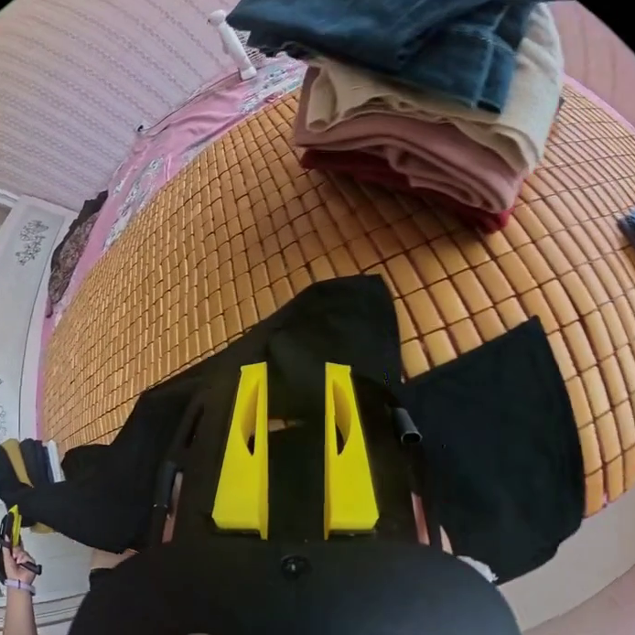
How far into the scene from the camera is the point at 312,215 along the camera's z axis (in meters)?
0.326

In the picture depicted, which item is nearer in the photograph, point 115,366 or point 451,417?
point 451,417

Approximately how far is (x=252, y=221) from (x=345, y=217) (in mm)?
153

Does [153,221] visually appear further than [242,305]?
Yes

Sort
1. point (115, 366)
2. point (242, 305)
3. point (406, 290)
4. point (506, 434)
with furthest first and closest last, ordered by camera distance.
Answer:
1. point (115, 366)
2. point (242, 305)
3. point (406, 290)
4. point (506, 434)

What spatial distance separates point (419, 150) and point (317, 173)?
0.225 meters

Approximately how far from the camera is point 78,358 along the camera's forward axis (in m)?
0.566

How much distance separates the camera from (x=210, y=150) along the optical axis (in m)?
0.560

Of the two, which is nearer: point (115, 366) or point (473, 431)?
point (473, 431)

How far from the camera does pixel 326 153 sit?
27.9 centimetres

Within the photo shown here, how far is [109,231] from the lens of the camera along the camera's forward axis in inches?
30.60

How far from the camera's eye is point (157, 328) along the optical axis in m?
0.399

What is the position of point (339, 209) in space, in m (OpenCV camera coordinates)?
(0.029, -0.135, 0.310)

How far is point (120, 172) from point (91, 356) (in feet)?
4.118

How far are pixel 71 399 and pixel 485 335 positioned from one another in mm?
981

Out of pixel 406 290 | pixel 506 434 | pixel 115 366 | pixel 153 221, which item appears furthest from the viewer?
pixel 153 221

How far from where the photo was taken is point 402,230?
0.866 feet

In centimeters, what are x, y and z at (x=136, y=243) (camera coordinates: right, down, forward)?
(-46.1, -21.2, 56.1)

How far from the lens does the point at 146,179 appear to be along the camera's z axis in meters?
0.751

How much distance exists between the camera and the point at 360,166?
0.826ft

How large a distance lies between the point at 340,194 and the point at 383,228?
0.086 meters

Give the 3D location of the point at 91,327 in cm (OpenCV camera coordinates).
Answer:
(-64.6, -0.3, 56.4)

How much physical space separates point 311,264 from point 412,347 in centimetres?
14.5
